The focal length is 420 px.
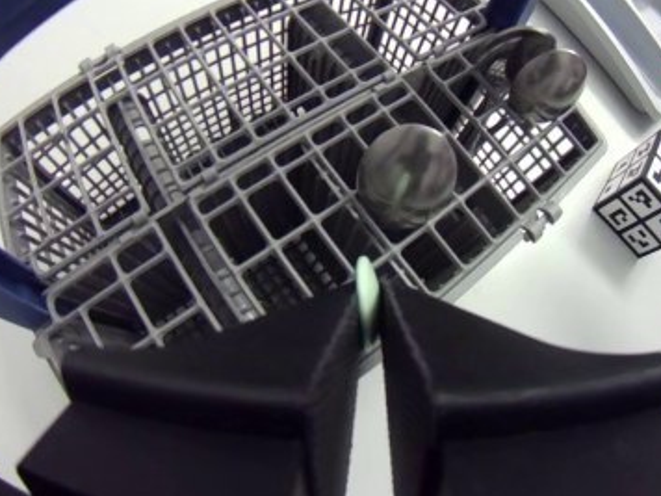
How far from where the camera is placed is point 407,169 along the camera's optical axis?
0.112m

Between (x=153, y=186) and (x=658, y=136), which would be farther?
(x=658, y=136)

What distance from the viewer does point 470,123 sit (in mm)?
144

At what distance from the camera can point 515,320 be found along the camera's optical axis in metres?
0.246

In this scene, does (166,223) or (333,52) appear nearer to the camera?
(166,223)

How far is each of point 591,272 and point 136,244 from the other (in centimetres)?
28.0

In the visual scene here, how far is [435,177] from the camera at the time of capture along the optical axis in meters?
0.112

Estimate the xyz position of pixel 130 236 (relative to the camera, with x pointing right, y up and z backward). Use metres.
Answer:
(-0.061, 0.002, -0.119)

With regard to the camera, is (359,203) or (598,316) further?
(598,316)

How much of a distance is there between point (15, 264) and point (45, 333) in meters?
0.022

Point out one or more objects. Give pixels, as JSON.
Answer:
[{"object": "thin pale green utensil", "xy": [368, 288]}]

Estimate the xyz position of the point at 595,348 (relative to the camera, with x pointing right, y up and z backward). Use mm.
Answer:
(178, -76, -244)

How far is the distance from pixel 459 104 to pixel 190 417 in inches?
5.46

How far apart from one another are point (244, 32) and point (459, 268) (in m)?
0.118

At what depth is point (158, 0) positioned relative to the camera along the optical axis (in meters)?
0.292

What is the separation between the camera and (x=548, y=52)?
0.394ft

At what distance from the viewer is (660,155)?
221mm

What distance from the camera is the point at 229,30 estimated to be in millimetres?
148
